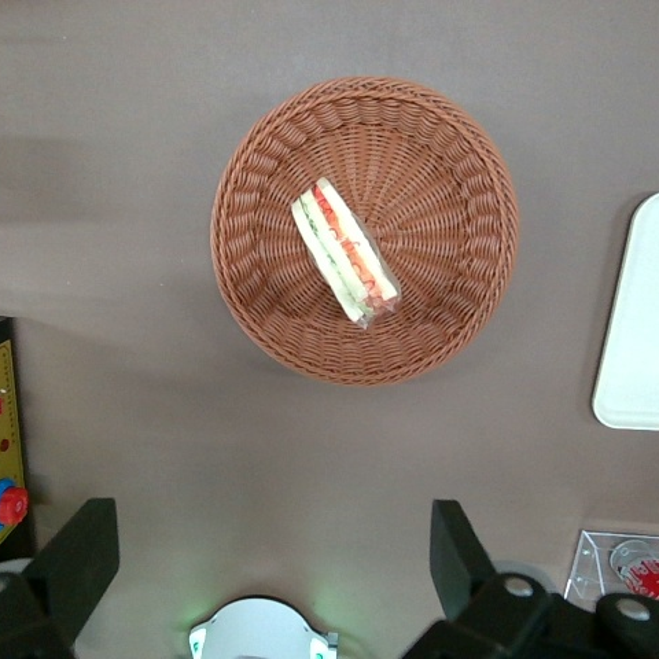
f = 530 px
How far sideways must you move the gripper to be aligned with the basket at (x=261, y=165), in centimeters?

4.0 centimeters to the left

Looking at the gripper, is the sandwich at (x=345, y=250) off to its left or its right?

right

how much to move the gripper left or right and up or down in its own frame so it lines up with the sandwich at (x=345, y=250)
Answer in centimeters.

3.8 centimeters to the right and 7.6 centimeters up

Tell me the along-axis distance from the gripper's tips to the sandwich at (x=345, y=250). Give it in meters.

0.330 meters

